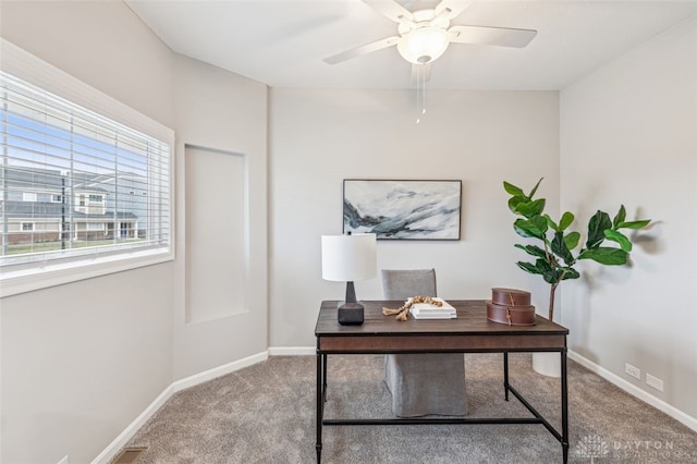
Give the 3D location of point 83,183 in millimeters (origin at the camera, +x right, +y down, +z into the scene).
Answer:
(-1517, -277, 1753)

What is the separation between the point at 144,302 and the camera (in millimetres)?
2207

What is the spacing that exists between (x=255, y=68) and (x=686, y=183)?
357cm

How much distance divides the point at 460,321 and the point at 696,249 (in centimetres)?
179

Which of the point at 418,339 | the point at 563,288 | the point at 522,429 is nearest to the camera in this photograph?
the point at 418,339

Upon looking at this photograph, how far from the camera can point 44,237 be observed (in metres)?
1.53

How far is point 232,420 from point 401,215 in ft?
7.73

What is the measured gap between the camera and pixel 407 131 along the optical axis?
3357 millimetres

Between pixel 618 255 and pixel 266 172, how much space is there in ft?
10.6

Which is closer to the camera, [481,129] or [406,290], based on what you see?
[406,290]

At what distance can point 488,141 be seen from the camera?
3.38 metres

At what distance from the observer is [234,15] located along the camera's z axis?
214cm

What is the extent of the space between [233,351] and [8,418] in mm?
1729

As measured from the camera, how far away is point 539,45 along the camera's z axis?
2.50m

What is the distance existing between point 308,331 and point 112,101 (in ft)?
8.47

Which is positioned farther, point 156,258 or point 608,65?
point 608,65

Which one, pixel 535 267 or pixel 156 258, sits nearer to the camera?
pixel 156 258

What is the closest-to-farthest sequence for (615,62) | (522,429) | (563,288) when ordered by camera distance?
(522,429), (615,62), (563,288)

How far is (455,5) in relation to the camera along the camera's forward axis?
1.55m

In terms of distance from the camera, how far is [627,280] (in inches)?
103

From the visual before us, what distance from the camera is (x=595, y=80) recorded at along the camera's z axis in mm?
2957

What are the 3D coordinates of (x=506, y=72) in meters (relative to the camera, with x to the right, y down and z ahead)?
(1.53, -1.54, 2.96)

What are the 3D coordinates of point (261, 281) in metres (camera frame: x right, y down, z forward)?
(-0.89, 0.51, 3.16)
